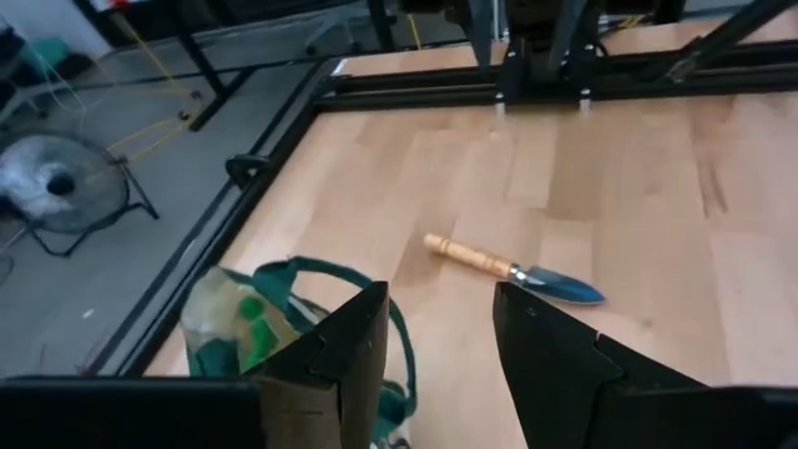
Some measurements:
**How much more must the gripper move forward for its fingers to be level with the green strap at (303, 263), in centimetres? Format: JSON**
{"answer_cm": 15.2}

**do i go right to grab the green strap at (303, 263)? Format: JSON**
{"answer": false}

